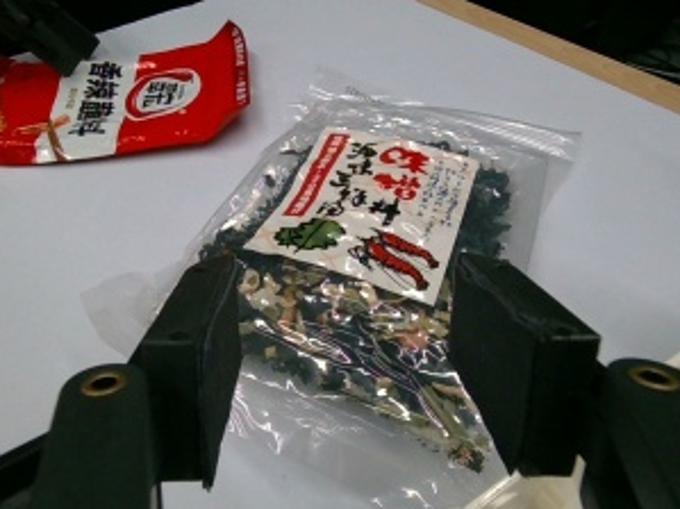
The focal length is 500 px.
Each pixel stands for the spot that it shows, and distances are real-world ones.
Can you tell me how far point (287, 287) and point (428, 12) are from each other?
1.272 ft

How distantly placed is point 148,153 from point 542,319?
331 mm

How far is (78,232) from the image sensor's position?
11.64 inches

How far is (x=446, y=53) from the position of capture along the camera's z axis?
440 mm

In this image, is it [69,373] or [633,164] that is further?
[633,164]

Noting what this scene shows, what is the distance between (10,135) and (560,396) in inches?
15.82

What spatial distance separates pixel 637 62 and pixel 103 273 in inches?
78.12

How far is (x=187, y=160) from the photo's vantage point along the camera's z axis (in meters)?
0.34

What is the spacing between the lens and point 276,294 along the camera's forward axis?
9.05 inches

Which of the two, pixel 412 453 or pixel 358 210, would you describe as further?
pixel 358 210

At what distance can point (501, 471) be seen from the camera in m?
0.19

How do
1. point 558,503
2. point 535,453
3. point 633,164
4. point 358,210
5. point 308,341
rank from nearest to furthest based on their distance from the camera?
point 535,453
point 558,503
point 308,341
point 358,210
point 633,164

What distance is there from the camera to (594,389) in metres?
0.07

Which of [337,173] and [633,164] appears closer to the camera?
[337,173]

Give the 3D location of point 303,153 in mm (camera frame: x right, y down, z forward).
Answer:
(-23, -64, 312)

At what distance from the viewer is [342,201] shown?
0.28 m

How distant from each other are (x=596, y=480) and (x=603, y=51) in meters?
1.81

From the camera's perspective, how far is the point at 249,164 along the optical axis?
1.113ft

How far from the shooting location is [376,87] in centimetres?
40.4

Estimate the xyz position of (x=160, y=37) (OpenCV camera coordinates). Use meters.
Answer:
(-0.178, -0.215, 0.477)

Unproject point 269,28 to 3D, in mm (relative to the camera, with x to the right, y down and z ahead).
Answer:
(-70, -223, 483)

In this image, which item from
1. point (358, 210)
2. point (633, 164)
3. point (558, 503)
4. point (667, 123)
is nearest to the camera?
point (558, 503)

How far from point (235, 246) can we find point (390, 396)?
0.361 ft
